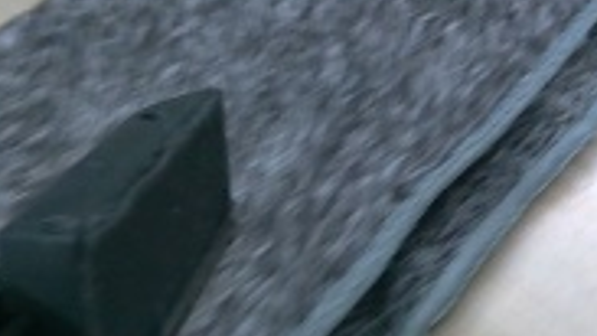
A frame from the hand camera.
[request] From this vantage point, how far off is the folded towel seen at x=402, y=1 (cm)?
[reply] 19 cm
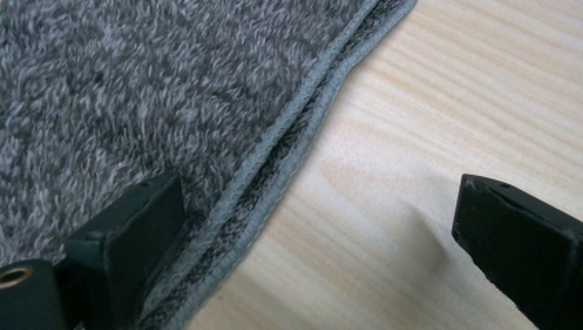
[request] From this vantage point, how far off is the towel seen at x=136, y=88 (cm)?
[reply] 10 cm
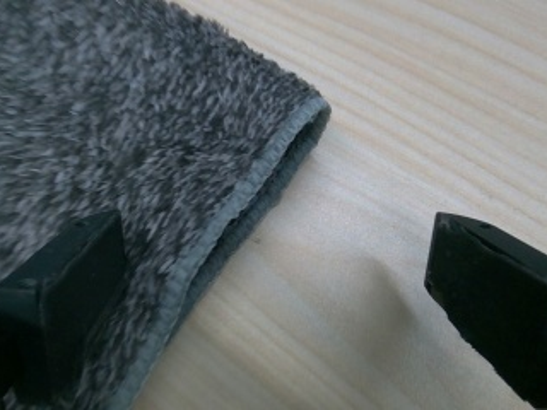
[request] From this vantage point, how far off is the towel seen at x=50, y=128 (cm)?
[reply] 10 cm
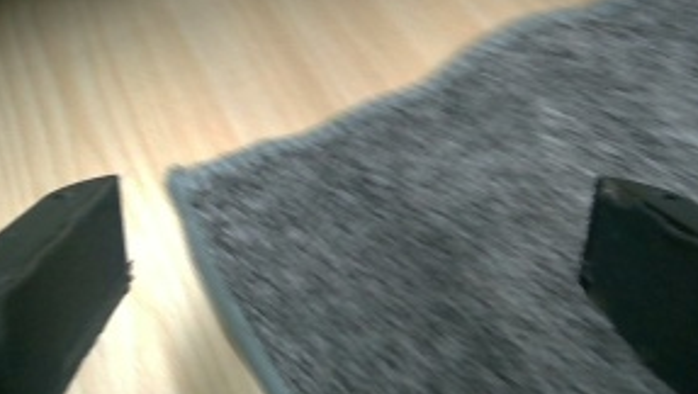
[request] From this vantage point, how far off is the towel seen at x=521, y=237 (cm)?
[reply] 13 cm
